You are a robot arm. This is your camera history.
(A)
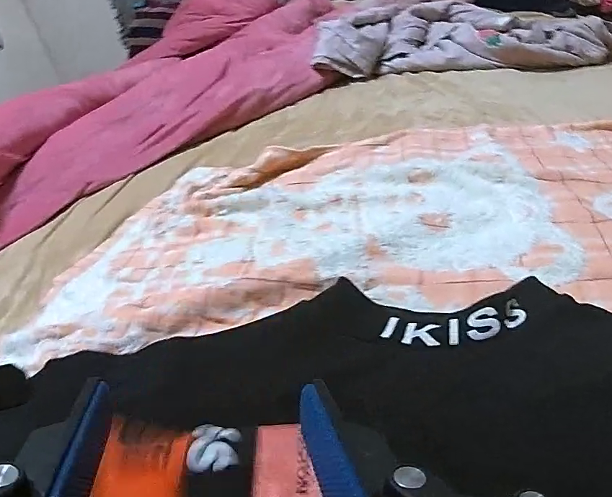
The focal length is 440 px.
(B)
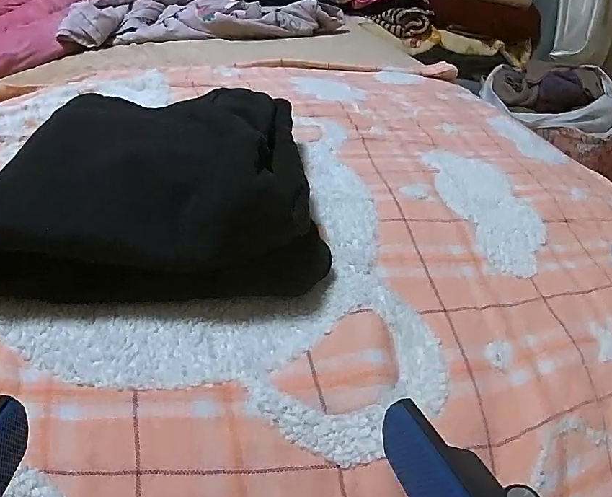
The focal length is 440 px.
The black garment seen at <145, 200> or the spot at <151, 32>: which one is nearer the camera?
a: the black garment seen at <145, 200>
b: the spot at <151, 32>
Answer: a
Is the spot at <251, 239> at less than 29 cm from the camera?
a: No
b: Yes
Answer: b
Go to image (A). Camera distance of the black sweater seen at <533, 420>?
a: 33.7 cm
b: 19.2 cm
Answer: b
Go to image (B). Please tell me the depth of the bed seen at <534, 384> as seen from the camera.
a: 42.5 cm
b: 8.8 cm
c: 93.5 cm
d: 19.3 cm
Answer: d
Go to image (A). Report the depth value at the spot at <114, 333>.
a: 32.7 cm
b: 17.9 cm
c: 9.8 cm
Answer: a
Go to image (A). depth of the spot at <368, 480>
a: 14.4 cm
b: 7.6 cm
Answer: b
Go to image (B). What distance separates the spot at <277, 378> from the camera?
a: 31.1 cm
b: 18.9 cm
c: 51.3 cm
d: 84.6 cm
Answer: b
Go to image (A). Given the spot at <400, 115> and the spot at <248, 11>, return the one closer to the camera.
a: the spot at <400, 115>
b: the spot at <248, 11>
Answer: a
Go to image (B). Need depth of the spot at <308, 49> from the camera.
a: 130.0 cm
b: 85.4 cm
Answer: b
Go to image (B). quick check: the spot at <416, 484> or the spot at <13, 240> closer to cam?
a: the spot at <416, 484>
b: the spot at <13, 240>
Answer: a
